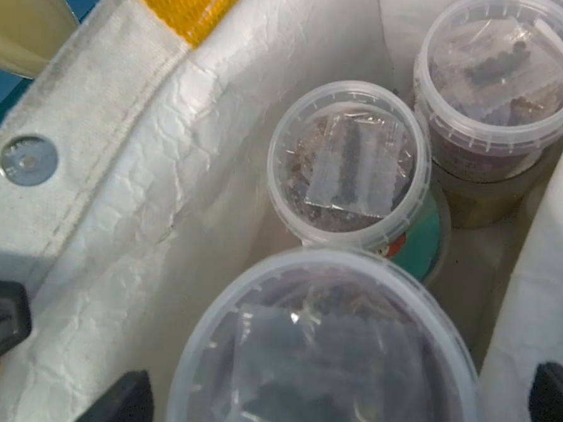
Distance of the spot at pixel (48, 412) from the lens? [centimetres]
14.5 centimetres
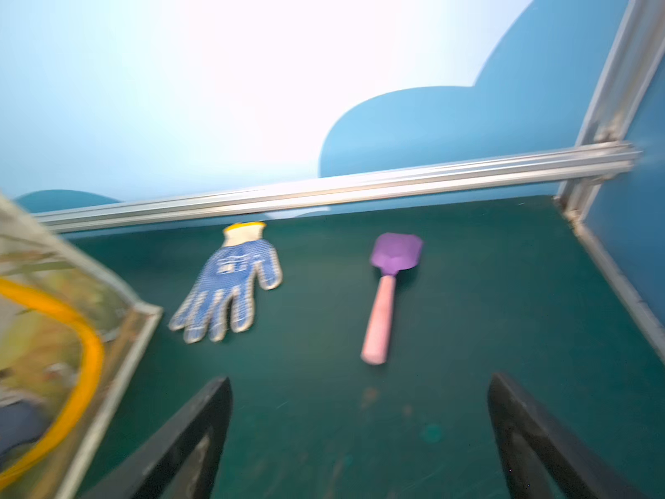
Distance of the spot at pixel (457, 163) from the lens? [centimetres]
42.9 centimetres
